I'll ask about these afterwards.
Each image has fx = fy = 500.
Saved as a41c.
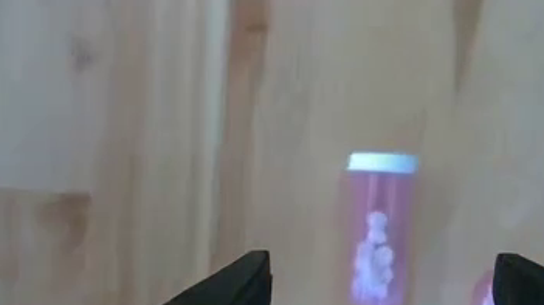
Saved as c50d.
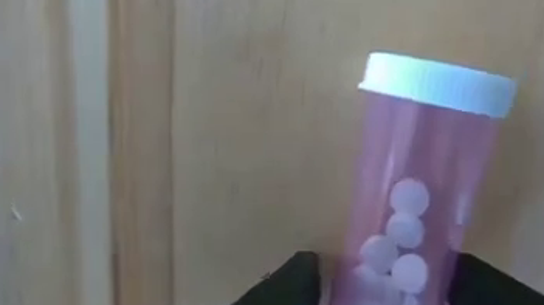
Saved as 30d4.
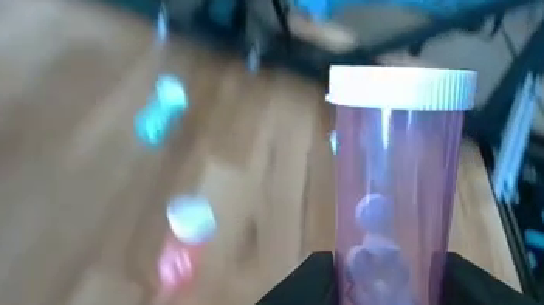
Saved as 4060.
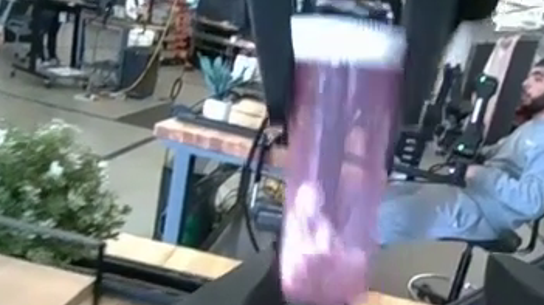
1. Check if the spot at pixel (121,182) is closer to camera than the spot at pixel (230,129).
no
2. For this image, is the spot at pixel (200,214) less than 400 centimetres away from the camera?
yes
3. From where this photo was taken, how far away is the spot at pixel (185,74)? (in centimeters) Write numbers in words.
five hundred ninety centimetres
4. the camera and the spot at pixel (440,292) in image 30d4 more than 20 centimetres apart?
no
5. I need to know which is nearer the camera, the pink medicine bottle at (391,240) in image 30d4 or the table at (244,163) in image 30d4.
the pink medicine bottle
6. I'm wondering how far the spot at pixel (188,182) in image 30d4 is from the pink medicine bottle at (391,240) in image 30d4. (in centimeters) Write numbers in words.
thirty-five centimetres
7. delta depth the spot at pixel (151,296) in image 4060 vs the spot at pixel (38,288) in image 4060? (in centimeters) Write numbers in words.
twenty-six centimetres
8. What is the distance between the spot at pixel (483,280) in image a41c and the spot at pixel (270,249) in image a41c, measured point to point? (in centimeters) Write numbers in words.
eleven centimetres
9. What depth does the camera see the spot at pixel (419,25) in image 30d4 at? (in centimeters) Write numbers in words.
fifty-six centimetres
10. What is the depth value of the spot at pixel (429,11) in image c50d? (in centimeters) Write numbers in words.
eleven centimetres
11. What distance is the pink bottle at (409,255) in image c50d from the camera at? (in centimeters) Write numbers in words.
nine centimetres
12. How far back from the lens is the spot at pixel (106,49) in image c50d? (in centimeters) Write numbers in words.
eleven centimetres
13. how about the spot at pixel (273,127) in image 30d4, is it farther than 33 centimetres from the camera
yes
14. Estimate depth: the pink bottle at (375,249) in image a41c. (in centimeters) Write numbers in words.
twenty-two centimetres
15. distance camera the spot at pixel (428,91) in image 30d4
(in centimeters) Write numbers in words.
eight centimetres
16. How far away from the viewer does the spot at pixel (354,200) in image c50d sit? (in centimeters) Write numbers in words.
ten centimetres
